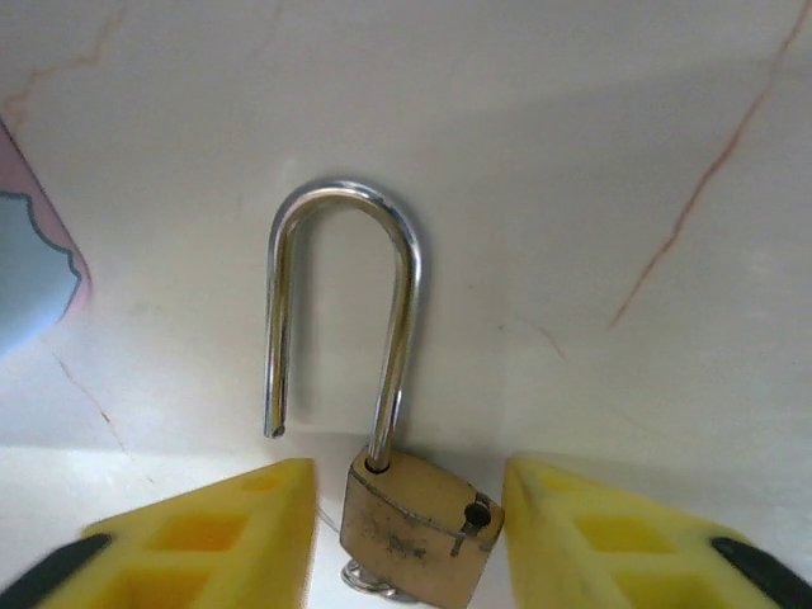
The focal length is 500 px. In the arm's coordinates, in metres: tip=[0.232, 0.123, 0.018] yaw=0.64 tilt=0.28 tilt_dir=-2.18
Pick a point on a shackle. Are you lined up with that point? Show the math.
Shackle: pixel (343, 198)
Going straight down, the gripper lands at: (410, 482)
Gap right in the image ~ -0.011 m
Gap up in the image ~ 0.053 m
Image right, in the arm's axes = (cos(yaw), sin(yaw)) = (cos(0.64), sin(0.64)) = (0.802, 0.597)
Image up, in the arm's axes = (-sin(yaw), cos(yaw)) = (-0.597, 0.802)
Move = gap right * image right + gap up * image up = -0.011 * (0.802, 0.597) + 0.053 * (-0.597, 0.802) = (-0.040, 0.036) m
Target = tip + move = (0.232, 0.123) + (-0.040, 0.036) = (0.192, 0.159) m
Distance to move = sqrt((-0.040)**2 + 0.036**2) = 0.054 m
Lined up (within 0.02 m)? 0.054 >= 0.02, so no
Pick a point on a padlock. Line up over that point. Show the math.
Padlock: pixel (412, 527)
Going straight down, the gripper lands at: (410, 482)
Gap right in the image ~ 0.002 m
Gap up in the image ~ -0.004 m
Image right, in the arm's axes = (cos(yaw), sin(yaw)) = (cos(0.64), sin(0.64)) = (0.802, 0.597)
Image up, in the arm's axes = (-sin(yaw), cos(yaw)) = (-0.597, 0.802)
Move = gap right * image right + gap up * image up = 0.002 * (0.802, 0.597) + (-0.004) * (-0.597, 0.802) = (0.004, -0.002) m
Target = tip + move = (0.232, 0.123) + (0.004, -0.002) = (0.236, 0.121) m
Distance to move = sqrt(0.004**2 + (-0.002)**2) = 0.004 m
Lined up before the move (within 0.02 m)? 0.004 < 0.02, so yes
